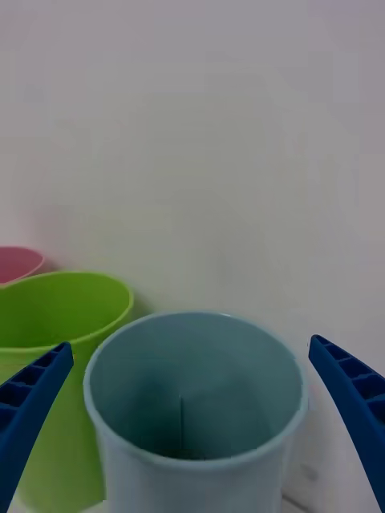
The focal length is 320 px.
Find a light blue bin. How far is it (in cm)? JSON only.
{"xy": [188, 412], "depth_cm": 34.6}
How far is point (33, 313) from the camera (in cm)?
39.3
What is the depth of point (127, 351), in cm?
29.0
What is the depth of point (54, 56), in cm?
37.2
